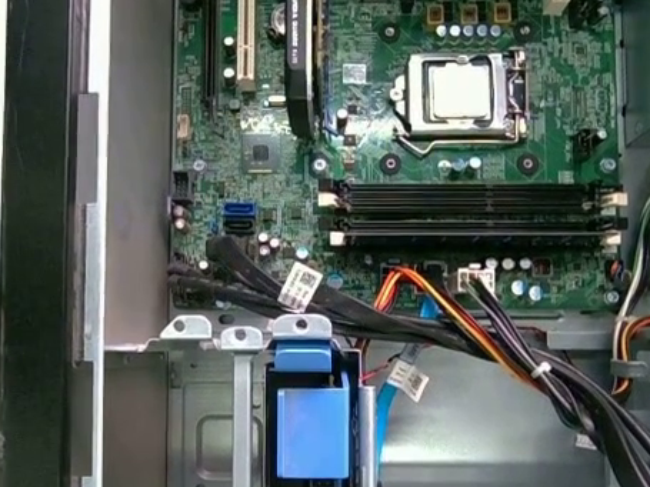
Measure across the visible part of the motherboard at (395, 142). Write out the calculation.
Real size ≈ 24.3 cm
Opposite edges: (175, 142), (617, 142)
Apparent size = 617 - 175 = 442 px
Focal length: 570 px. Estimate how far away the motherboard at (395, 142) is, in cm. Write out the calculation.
Depth = focal length × real size / apparent size = 570 × 24.3 / 442 = 31.3 cm
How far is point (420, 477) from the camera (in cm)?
31.8
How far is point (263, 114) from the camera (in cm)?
31.1
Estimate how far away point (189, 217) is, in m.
0.307
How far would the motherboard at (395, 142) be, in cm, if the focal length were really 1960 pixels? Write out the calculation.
Depth = focal length × real size / apparent size = 1960 × 24.3 / 442 = 107.8 cm
